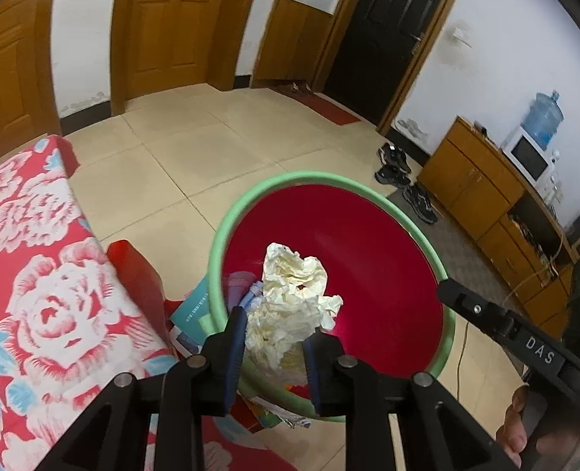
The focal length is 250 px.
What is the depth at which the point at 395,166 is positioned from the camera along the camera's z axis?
1495 millimetres

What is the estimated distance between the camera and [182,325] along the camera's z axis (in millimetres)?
362

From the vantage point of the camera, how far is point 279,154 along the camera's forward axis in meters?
1.286

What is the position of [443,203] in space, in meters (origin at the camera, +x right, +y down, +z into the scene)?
(0.999, -0.224, 1.396)

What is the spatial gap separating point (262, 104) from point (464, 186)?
150.3 centimetres

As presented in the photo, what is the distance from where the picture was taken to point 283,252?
0.429 feet

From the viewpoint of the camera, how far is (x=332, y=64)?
2.103 metres

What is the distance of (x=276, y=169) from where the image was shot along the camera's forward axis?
3.907 ft

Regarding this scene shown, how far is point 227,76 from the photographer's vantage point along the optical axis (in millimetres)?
1631

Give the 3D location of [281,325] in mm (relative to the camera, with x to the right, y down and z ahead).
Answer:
(-4, 44, 116)

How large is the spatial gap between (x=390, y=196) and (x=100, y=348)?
4.675 ft

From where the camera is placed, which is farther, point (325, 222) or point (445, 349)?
point (325, 222)

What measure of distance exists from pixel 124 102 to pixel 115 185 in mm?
811

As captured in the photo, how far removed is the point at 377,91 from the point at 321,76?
0.610m

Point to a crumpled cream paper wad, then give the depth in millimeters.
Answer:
(292,296), 127 millimeters

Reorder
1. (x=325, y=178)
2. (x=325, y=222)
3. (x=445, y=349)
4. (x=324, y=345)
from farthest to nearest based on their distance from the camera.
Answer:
(x=325, y=222)
(x=325, y=178)
(x=445, y=349)
(x=324, y=345)

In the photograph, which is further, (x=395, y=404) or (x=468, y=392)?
(x=468, y=392)

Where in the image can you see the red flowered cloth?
(37, 274)

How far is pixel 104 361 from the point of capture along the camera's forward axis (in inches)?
3.70
